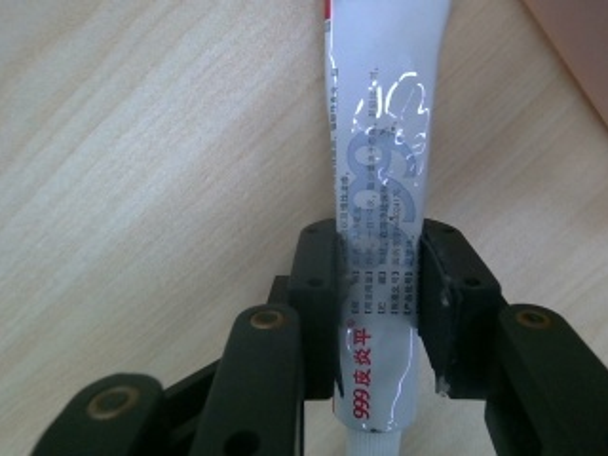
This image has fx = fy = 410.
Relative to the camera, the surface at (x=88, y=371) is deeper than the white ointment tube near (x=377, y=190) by 37 mm.
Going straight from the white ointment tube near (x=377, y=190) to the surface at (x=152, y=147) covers 63 mm.
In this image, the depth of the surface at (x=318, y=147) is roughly 116 mm.
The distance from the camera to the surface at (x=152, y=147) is 113 mm.
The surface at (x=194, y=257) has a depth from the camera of 120 mm.
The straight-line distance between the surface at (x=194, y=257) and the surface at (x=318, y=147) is 47 mm.
